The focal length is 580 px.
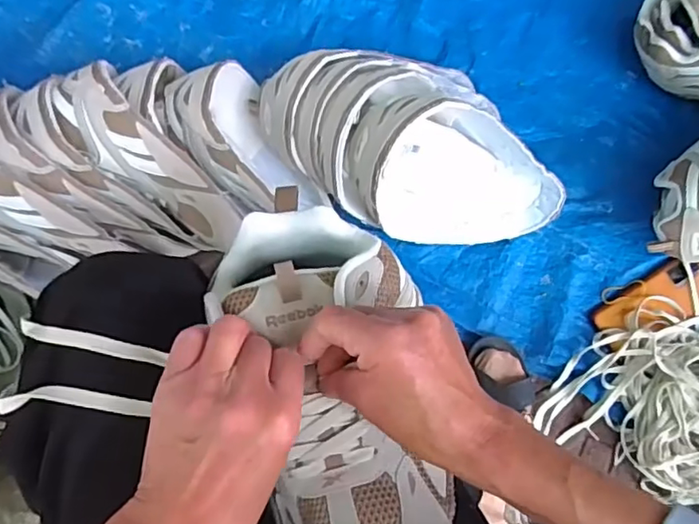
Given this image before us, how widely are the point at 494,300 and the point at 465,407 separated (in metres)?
0.446

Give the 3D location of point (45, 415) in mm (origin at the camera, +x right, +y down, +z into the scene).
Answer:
(-160, 83, 322)

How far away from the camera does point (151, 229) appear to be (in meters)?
0.644

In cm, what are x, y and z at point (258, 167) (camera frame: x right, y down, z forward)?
(-10.8, -11.4, 73.7)

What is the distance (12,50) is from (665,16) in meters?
0.790

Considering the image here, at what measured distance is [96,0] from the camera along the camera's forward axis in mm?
768

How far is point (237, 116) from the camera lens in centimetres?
72.5

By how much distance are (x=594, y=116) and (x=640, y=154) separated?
8.1cm

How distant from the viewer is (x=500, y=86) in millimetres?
755

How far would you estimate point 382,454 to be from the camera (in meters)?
0.333

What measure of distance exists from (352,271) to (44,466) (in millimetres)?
198

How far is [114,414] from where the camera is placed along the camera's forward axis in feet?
1.031

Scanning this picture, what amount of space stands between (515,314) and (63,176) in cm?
51.3

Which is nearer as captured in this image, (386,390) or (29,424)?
(386,390)

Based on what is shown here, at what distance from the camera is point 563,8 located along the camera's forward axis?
2.532ft

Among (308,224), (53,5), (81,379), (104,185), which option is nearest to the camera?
(81,379)

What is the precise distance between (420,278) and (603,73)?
0.361 meters

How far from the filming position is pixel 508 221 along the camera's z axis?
697 millimetres

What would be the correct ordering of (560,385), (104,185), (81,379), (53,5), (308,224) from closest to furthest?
1. (81,379)
2. (308,224)
3. (104,185)
4. (560,385)
5. (53,5)

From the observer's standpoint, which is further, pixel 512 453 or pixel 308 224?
pixel 308 224

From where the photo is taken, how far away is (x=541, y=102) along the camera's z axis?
743 mm

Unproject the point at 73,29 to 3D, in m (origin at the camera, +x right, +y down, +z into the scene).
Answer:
(-0.332, -0.282, 0.763)

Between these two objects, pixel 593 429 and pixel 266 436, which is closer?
pixel 266 436
